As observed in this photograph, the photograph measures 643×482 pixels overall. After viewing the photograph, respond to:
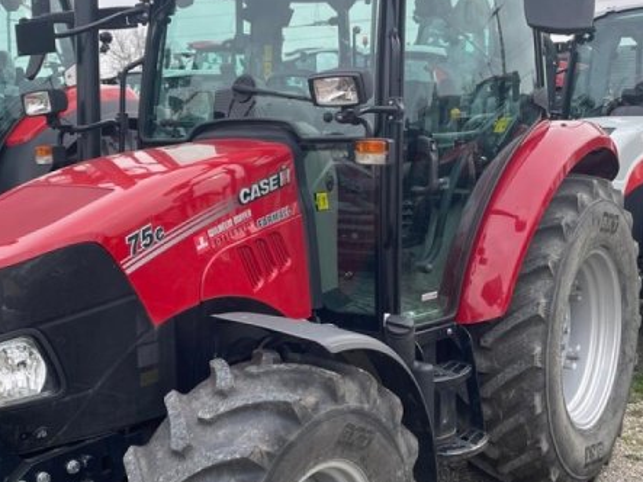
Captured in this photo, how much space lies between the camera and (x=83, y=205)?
2.46 meters

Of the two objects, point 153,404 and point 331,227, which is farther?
point 331,227

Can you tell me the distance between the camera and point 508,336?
11.5ft

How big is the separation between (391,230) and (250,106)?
65 centimetres

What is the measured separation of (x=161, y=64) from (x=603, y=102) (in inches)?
154

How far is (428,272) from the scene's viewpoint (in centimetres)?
347

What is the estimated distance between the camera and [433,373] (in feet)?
10.6

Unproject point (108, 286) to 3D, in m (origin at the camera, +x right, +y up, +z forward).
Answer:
(-0.57, -0.12, 2.37)

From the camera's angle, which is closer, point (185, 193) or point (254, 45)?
point (185, 193)

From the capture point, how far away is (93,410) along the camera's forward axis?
2.37 m

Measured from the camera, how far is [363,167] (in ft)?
10.2

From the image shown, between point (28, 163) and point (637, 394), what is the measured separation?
369 centimetres

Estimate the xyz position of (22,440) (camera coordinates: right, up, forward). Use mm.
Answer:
(-769, -514, 2256)

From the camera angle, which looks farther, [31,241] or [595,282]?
[595,282]

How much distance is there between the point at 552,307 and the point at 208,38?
1663mm

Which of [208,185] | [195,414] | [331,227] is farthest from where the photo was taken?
[331,227]

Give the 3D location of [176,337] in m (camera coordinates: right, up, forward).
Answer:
(-0.43, -0.29, 2.63)

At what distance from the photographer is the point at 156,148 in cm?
314

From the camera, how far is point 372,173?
3.09 metres

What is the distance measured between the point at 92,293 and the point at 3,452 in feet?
1.51

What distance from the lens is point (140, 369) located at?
8.14 feet

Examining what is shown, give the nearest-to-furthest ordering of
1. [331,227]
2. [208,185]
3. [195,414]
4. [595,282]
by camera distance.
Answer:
[195,414] → [208,185] → [331,227] → [595,282]

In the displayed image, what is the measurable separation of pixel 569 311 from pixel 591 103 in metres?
2.80
